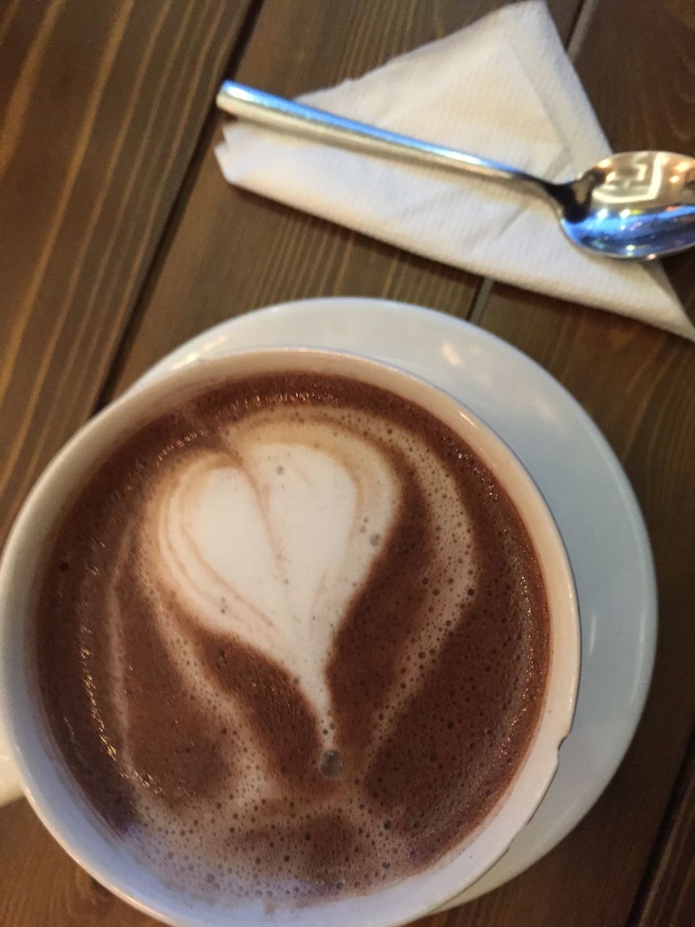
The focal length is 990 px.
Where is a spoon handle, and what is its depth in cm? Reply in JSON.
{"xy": [359, 133], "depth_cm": 25.1}
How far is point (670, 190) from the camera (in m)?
0.25
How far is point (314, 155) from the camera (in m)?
0.25
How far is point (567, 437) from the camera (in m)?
0.23
